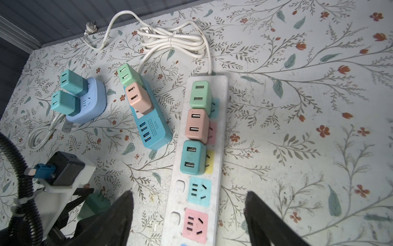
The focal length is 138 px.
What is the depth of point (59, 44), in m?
0.509
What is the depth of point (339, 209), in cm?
17.9
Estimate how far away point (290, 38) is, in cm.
26.4
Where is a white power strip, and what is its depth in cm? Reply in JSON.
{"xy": [221, 89], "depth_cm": 24.2}
